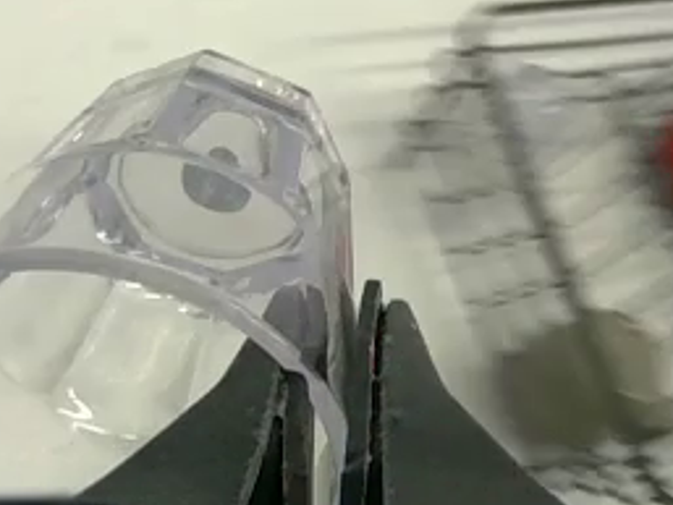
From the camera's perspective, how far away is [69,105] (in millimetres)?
481

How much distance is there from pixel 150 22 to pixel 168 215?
1.199 feet

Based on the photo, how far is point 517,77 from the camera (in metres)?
0.623

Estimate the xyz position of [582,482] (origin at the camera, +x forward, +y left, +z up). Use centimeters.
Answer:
(54.0, -13.1, -12.1)

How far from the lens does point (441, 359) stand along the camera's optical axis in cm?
52.8

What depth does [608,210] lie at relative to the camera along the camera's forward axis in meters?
0.620

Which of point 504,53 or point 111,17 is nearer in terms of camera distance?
point 111,17

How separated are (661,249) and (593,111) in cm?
9.8

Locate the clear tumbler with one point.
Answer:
(155, 260)

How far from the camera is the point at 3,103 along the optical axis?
467 mm

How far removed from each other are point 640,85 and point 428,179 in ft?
0.656

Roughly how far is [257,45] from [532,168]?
0.572 feet

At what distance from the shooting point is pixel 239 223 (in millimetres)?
175

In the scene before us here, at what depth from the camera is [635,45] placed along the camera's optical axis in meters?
0.690

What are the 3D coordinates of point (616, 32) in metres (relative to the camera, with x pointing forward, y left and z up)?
(0.686, -0.193, 0.151)

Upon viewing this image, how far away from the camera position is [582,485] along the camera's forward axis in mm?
540
